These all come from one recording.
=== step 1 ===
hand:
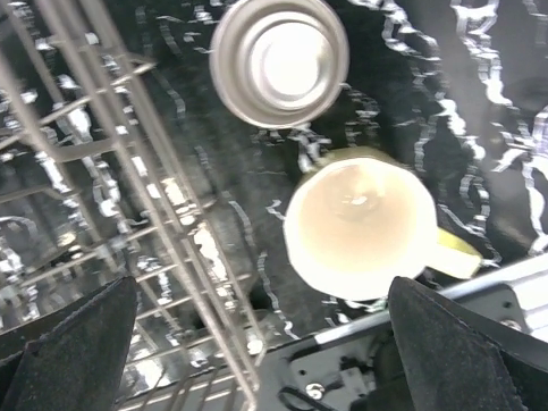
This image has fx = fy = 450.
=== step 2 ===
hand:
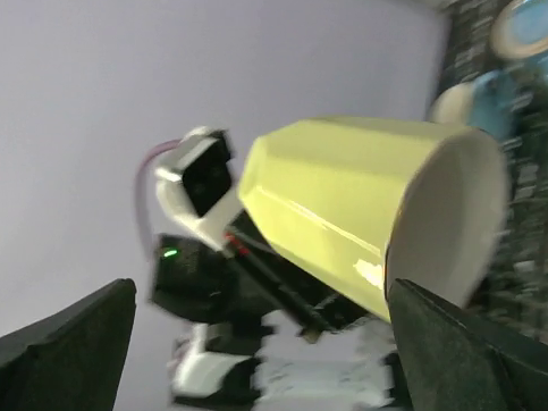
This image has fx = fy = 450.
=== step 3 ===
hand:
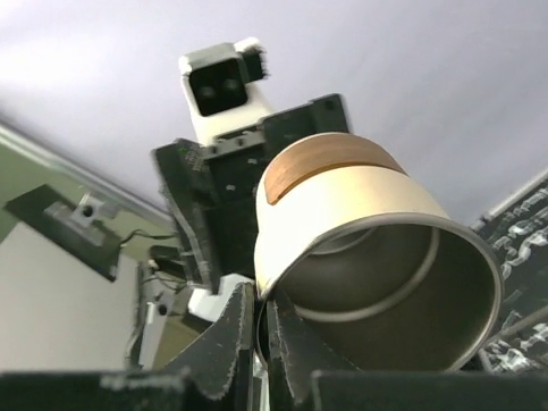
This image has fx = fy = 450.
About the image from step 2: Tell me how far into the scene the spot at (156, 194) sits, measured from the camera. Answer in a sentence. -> From the look of it, the spot at (156, 194) is 0.863 meters from the camera.
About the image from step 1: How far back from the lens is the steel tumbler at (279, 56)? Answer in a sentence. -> The distance between the lens and the steel tumbler at (279, 56) is 0.336 meters.
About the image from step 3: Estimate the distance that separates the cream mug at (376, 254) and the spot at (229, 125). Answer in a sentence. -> The distance from the cream mug at (376, 254) to the spot at (229, 125) is 0.185 meters.
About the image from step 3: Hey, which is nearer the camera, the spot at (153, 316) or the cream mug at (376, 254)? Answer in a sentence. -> Checking the spot at (153, 316) against the cream mug at (376, 254), the one with less depth is the cream mug at (376, 254).
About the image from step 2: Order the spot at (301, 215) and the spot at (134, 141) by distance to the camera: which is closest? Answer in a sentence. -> Of the two, the spot at (301, 215) and the spot at (134, 141), the one nearest the camera is the spot at (301, 215).
